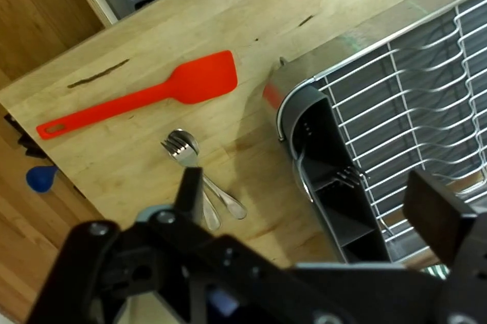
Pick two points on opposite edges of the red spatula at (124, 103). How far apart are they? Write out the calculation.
Real span: about 26.1 cm
Endpoints: (38, 132), (235, 68)
Apparent span = sqrt((235 - 38)^2 + (132 - 68)^2) = 207 px
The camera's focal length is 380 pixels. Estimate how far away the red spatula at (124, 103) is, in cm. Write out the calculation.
Depth = focal length * real span / apparent span = 380 * 26.1 / 207 = 47.9 cm
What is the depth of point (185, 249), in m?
0.096
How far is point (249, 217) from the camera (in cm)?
60.1
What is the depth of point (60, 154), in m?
0.498
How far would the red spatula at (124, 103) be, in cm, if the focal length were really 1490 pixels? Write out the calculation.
Depth = focal length * real span / apparent span = 1490 * 26.1 / 207 = 187.9 cm
